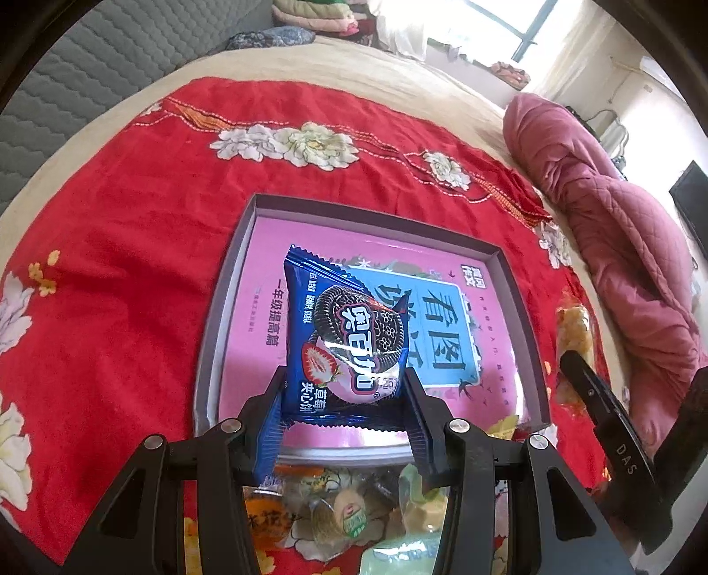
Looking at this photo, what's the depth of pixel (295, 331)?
10.5 cm

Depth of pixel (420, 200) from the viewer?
33.3 cm

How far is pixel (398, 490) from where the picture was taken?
15.5 cm

